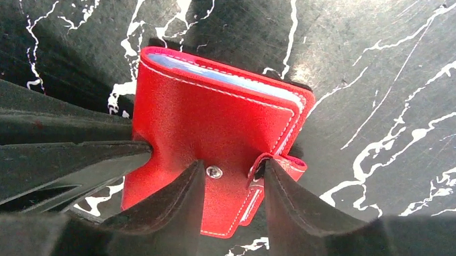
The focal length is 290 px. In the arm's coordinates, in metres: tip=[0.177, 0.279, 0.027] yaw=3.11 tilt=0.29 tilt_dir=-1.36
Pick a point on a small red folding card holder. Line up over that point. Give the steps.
Small red folding card holder: at (221, 115)
Spot straight below the gripper: (233, 164)
Error right in the picture: about -0.005 m
Error up in the picture: about 0.030 m
Picture right, in the arm's axes = (cos(yaw), sin(yaw)) = (cos(3.11), sin(3.11)) = (-1.000, 0.032)
Picture up, in the arm's axes = (-sin(yaw), cos(yaw)) = (-0.032, -1.000)
Move = error right * picture right + error up * picture up = -0.005 * (-1.000, 0.032) + 0.030 * (-0.032, -1.000) = (0.004, -0.030) m
Target = tip + move = (0.177, 0.279) + (0.004, -0.030) = (0.181, 0.249) m
Distance to move = sqrt(0.004^2 + (-0.030)^2) = 0.030 m
Lined up already (within 0.02 m)? 0.030 >= 0.02, so no
